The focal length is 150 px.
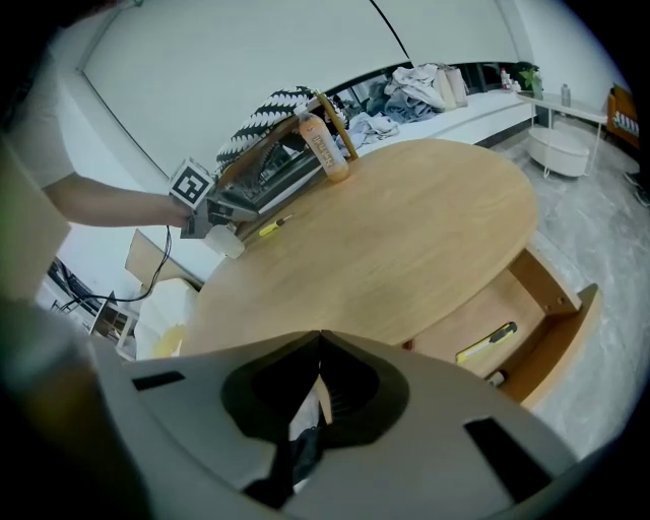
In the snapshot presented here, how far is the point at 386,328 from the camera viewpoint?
136 millimetres

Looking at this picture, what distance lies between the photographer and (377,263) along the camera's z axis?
0.188 m

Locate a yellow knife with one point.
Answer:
(485, 343)

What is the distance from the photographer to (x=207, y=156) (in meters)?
0.701

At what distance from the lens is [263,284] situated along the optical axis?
301 millimetres

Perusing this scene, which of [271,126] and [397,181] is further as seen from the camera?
[271,126]

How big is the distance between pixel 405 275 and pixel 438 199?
0.137m

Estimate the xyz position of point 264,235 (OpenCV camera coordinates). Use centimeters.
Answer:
(-18.5, -7.2, 46.6)

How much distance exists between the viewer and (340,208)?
316mm

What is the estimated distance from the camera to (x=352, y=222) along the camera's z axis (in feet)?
0.867

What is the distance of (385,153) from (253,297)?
50.8 cm

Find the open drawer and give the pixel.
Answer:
(518,288)

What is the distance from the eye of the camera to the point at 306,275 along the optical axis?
9.74 inches

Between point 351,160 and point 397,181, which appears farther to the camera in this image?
point 351,160

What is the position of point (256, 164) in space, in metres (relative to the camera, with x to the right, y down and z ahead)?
(-0.330, -0.465, 0.659)

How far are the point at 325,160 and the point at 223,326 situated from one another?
18.67 inches

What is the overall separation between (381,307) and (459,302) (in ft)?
0.252

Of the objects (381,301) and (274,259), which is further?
(274,259)

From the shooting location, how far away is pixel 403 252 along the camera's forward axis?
0.175 meters
